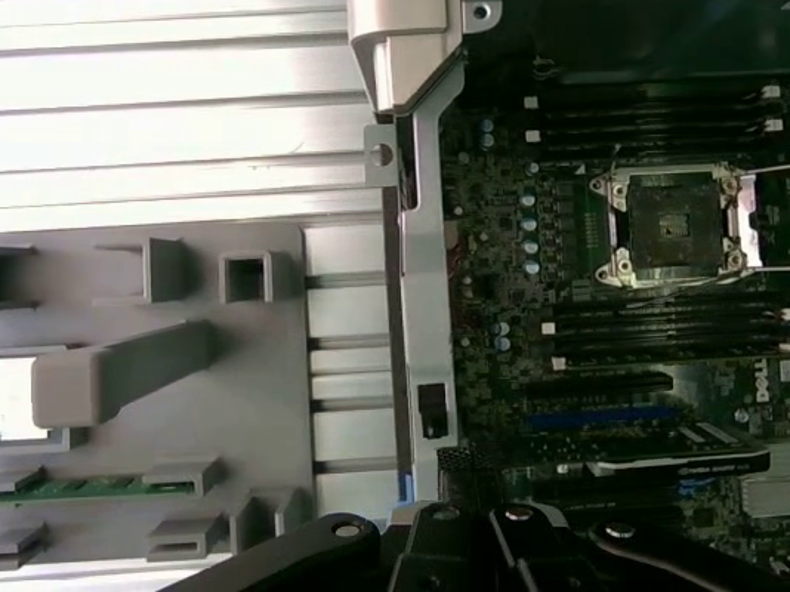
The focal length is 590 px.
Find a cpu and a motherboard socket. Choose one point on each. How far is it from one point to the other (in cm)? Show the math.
Cpu: pixel (15, 401), depth ~ 35.2 cm
Motherboard socket: pixel (670, 224), depth ~ 36.2 cm
Offset in the image plane ~ 41.5 cm
Depth offset = 36.2 - 35.2 = 1.0 cm
Straight-line distance = sqrt(offset in the image plane**2 + depth offset**2) = sqrt(41.5**2 + 1.0**2) = 41.5 cm
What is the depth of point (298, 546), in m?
0.096
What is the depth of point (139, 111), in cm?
38.2
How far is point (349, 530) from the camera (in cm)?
10.3
